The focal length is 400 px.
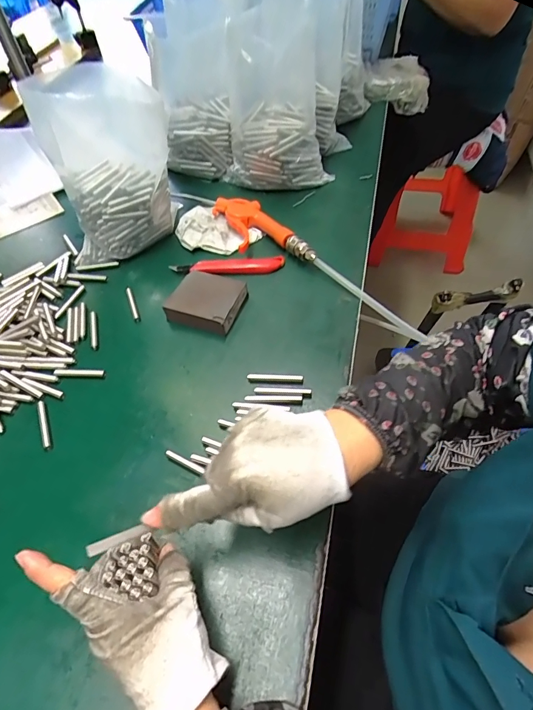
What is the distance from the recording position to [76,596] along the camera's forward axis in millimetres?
250

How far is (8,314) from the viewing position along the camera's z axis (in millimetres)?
501

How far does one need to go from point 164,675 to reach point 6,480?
0.249 m

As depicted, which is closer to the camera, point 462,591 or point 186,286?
point 462,591

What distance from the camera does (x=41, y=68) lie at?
41.40 inches

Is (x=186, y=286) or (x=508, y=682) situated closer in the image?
(x=508, y=682)

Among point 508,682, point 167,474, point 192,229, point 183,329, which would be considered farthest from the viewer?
point 192,229

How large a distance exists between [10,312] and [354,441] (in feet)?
1.501

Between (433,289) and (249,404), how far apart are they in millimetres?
1557

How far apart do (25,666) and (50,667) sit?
0.020m

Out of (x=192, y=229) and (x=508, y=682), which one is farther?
(x=192, y=229)

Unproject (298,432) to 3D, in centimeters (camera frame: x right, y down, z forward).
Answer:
(2.1, 5.2, 27.0)

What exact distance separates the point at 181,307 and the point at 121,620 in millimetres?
313

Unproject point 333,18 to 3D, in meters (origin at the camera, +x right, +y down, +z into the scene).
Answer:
(0.092, -0.459, 0.549)

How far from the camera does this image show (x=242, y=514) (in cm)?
26.6

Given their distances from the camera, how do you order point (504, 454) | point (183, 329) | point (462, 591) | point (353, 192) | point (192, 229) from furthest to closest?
point (353, 192) → point (192, 229) → point (183, 329) → point (504, 454) → point (462, 591)

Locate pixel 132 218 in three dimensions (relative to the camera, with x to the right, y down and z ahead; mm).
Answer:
(-175, -178, 524)

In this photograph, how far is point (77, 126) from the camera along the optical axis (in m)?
0.450

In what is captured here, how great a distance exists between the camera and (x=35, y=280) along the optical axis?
547 mm

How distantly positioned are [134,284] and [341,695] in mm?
536

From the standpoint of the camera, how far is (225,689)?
0.916 feet

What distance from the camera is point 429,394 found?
30.1cm

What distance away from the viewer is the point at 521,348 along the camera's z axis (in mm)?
285
